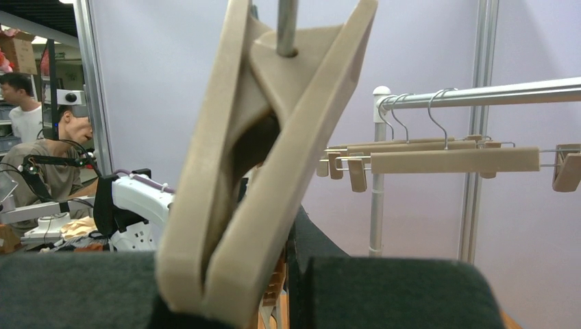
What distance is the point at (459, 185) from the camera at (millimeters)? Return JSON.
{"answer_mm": 847}
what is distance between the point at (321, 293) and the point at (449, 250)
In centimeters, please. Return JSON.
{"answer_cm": 100.6}
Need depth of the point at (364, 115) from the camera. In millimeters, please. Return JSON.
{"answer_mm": 803}
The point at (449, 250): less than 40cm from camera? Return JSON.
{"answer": false}
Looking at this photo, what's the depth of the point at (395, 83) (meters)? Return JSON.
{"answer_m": 0.791}
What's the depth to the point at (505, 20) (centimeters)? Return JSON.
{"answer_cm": 70.4}
